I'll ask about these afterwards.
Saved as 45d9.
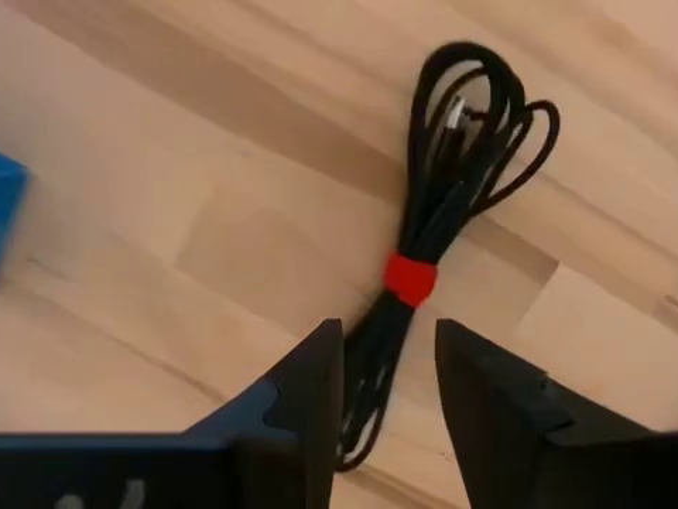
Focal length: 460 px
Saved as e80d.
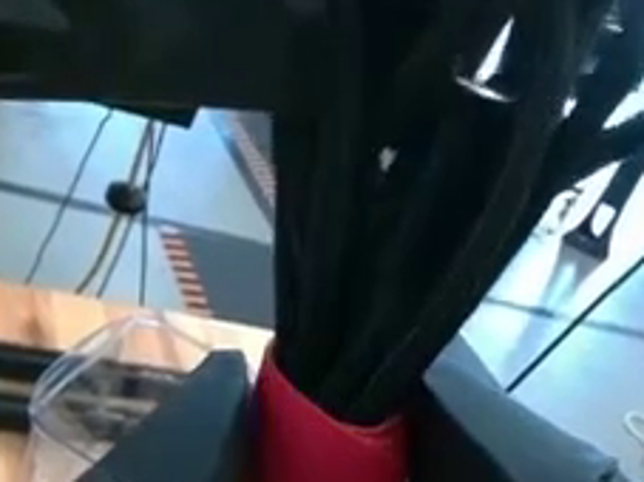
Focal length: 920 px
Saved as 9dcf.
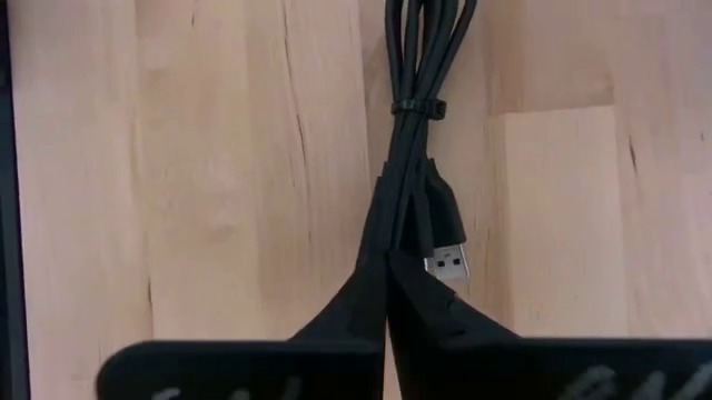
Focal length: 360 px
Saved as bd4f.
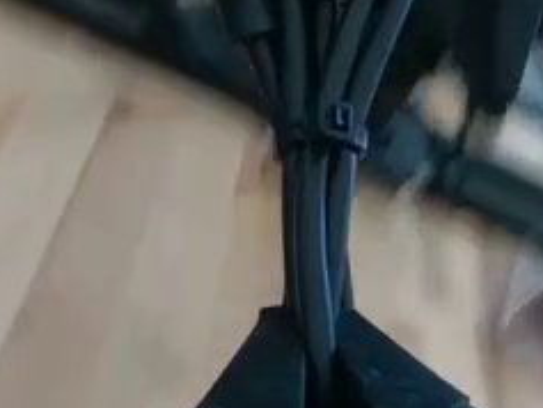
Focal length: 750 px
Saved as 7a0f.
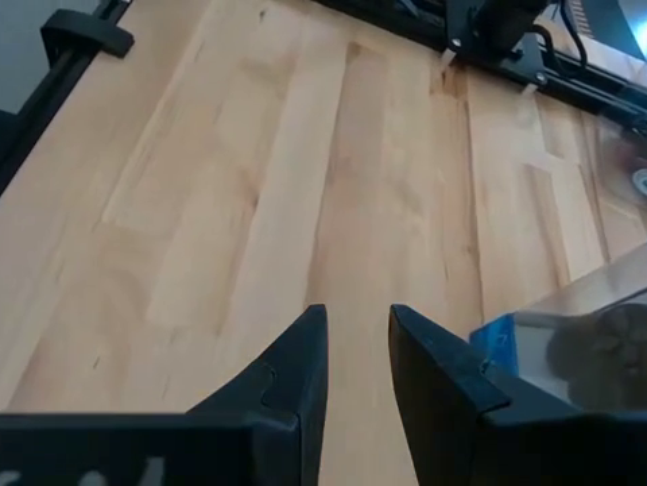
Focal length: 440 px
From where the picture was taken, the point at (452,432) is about 7.1 centimeters away.
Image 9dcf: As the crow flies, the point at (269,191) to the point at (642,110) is 13.8 centimeters.
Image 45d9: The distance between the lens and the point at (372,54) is 18.7 centimeters.
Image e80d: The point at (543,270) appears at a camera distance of 405.2 centimeters.
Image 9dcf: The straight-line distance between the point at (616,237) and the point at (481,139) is 6.0 centimeters.
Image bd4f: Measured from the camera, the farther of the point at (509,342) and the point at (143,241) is the point at (509,342).
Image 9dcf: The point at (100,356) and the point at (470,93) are 17.6 centimeters apart.
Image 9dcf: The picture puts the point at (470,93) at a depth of 13.1 centimeters.
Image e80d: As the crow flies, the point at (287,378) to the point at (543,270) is 406.7 centimeters.
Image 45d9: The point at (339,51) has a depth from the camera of 18.8 centimeters.
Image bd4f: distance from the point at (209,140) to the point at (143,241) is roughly 10.5 centimeters
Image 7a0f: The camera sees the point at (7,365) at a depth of 21.6 centimeters.
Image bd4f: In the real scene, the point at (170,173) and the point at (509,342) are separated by 24.9 centimeters, point to point.
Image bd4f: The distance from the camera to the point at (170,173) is 44.7 centimeters.
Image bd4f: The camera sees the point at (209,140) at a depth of 48.3 centimeters.
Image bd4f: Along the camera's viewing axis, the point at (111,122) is 45.1 centimeters out.
